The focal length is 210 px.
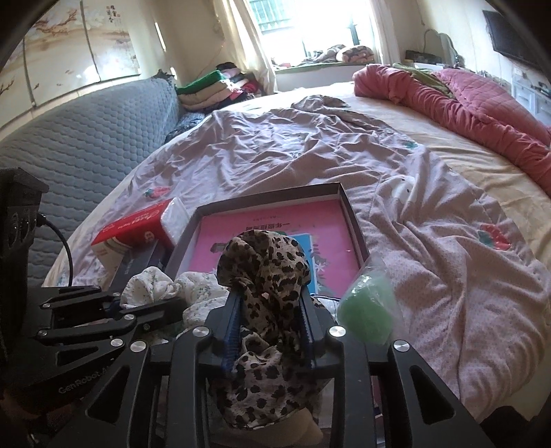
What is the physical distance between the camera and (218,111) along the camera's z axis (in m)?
0.713

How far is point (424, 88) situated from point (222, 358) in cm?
99.0

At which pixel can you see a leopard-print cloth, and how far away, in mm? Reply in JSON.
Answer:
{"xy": [265, 261], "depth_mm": 111}

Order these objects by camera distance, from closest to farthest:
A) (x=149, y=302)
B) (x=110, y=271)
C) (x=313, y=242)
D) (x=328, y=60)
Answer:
(x=149, y=302) → (x=313, y=242) → (x=110, y=271) → (x=328, y=60)

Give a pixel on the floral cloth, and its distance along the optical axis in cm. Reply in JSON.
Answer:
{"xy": [193, 289], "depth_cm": 14.6}

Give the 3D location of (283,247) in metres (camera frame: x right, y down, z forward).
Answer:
(0.006, 0.006, 0.115)

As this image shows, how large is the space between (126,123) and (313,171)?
117.8 cm

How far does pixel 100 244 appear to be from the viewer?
26.1 cm

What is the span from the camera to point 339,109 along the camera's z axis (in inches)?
22.49

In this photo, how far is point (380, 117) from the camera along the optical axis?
0.574m

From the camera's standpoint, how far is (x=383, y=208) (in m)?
0.245

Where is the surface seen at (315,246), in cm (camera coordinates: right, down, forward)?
(5.2, 1.3, 24.6)

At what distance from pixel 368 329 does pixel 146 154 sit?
4.388 feet

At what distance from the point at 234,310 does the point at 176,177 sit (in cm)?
58.3

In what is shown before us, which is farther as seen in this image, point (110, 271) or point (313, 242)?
point (110, 271)

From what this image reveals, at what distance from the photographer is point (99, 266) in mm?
339

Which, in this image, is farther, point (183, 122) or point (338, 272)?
point (183, 122)

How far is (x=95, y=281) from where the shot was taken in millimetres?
304

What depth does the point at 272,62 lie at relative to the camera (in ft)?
7.944
